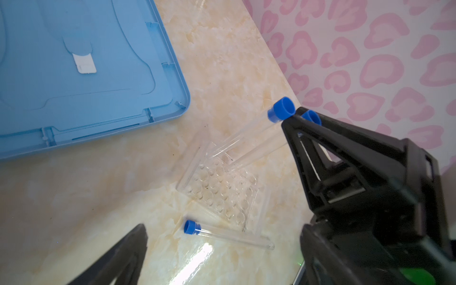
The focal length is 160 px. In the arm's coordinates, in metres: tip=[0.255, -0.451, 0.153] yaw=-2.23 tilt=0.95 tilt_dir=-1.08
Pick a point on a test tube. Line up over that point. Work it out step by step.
Test tube: at (203, 230)
Going straight down, the gripper lands at: (166, 221)
Gap right in the image ≈ 0.053 m
Gap up in the image ≈ -0.012 m
Image right, in the arm's axes = (cos(yaw), sin(yaw)) = (cos(-2.23), sin(-2.23)) = (-0.612, -0.790)
Image up, in the arm's axes = (-sin(yaw), cos(yaw)) = (0.790, -0.612)
Move = gap right · image right + gap up · image up = 0.053 · (-0.612, -0.790) + (-0.012) · (0.790, -0.612) = (-0.042, -0.035) m
New position = tip + move = (0.255, -0.451) + (-0.042, -0.035) = (0.213, -0.486) m
Length of the move = √((-0.042)² + (-0.035)²) = 0.055 m
Lined up before moving (within 0.02 m)? 0.055 ≥ 0.02, so no
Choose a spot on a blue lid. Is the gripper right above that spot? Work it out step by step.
Blue lid: at (282, 110)
Going straight down, the gripper lands at: (166, 221)
Gap right in the image ≈ 0.044 m
Gap up in the image ≈ 0.080 m
Image right, in the arm's axes = (cos(yaw), sin(yaw)) = (cos(-2.23), sin(-2.23)) = (-0.612, -0.790)
Image up, in the arm's axes = (-sin(yaw), cos(yaw)) = (0.790, -0.612)
Move = gap right · image right + gap up · image up = 0.044 · (-0.612, -0.790) + 0.080 · (0.790, -0.612) = (0.036, -0.084) m
New position = tip + move = (0.255, -0.451) + (0.036, -0.084) = (0.291, -0.535) m
Length of the move = √(0.036² + (-0.084)²) = 0.091 m
Lined up (within 0.02 m)? 0.091 ≥ 0.02, so no
